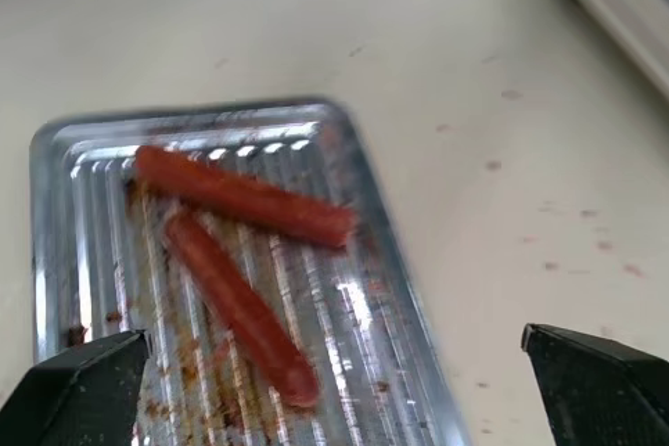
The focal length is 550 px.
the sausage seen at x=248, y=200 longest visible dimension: 9.0cm
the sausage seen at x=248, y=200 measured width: 1.6cm
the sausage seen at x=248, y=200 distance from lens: 21.4cm
